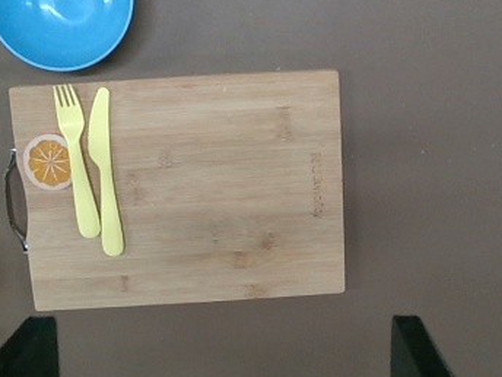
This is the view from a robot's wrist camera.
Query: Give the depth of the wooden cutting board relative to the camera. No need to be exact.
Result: 57cm.
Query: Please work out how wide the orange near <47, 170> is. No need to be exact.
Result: 5cm.
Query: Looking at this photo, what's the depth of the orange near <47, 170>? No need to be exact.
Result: 57cm.
